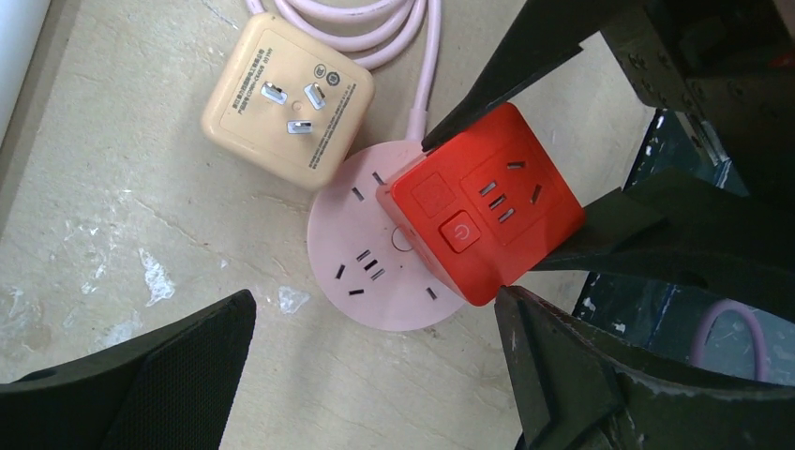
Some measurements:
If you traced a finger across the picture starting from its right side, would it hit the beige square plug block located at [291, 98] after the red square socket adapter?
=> Yes.
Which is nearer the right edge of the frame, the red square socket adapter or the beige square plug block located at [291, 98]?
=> The red square socket adapter.
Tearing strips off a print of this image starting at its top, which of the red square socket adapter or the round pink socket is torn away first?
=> The red square socket adapter.
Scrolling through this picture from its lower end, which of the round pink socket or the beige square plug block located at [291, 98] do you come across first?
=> The round pink socket.
